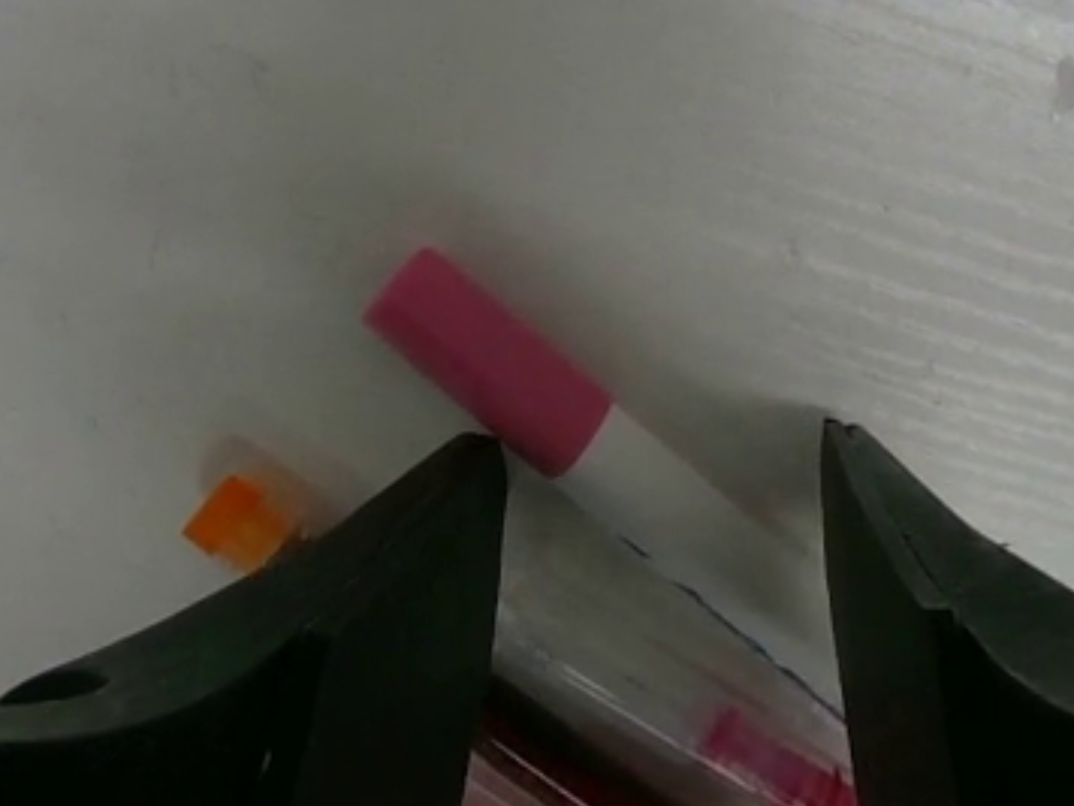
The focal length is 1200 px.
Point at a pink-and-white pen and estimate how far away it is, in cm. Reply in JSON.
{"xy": [432, 312], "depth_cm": 14.5}
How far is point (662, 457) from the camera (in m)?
0.15
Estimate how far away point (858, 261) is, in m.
0.15
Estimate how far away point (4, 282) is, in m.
0.15
